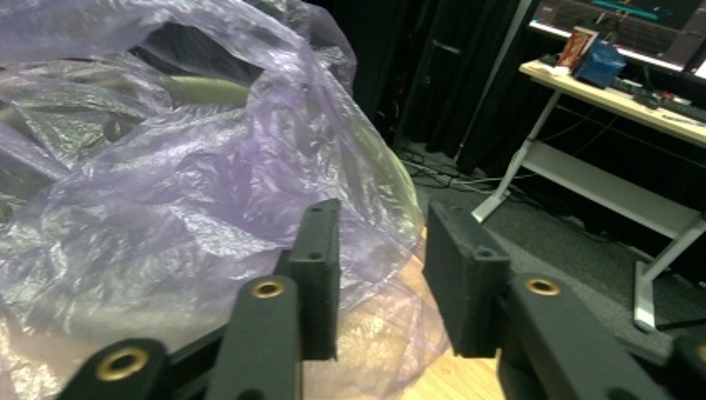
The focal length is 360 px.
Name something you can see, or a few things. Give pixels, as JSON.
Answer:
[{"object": "bag", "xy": [167, 192]}]

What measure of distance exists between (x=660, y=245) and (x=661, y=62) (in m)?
0.891

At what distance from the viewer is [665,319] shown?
4.803 ft

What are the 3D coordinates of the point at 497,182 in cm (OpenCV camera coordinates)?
(81.4, -9.8, 203.1)

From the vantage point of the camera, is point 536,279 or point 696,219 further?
point 696,219

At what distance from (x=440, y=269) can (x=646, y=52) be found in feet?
5.932

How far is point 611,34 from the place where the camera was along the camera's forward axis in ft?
4.543

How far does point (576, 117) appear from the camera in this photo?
5.635 ft

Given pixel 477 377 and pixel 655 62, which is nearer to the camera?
pixel 477 377

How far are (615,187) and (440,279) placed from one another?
195.9 cm

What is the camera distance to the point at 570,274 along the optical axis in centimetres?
158.2

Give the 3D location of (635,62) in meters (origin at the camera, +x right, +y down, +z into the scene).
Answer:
(1.109, -0.539, 1.408)

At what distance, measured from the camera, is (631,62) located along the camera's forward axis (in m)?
1.413

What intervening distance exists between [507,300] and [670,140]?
1985mm

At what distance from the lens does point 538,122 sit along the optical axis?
5.389ft

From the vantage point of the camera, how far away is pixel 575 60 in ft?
4.315

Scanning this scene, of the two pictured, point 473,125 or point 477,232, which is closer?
point 477,232

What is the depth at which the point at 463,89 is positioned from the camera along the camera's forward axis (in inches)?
79.22
